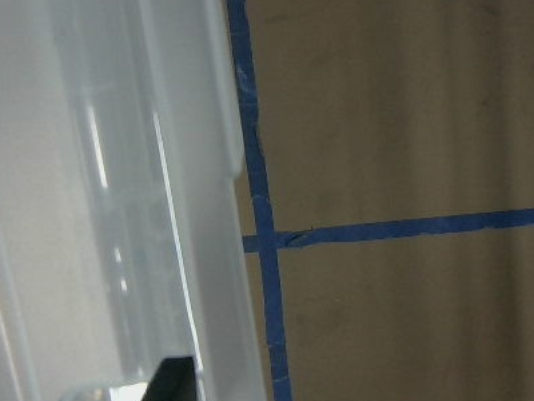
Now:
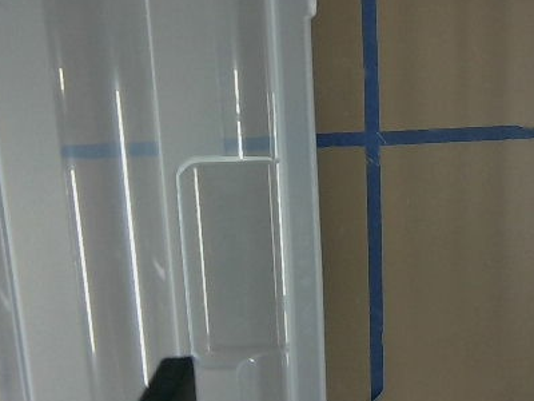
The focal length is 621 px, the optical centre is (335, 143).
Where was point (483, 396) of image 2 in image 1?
out of view
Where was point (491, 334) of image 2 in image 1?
out of view
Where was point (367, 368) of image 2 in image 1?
out of view
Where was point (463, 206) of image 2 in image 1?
out of view
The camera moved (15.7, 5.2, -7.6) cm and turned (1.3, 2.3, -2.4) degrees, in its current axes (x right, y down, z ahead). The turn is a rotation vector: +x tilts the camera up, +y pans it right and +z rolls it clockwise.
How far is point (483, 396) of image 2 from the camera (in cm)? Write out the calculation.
Same point in image 1: out of view, so can't triangulate
Depth by eye ≈ 47.2 cm
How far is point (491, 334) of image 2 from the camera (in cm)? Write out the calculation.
Same point in image 1: out of view, so can't triangulate
Depth by eye ≈ 46.3 cm
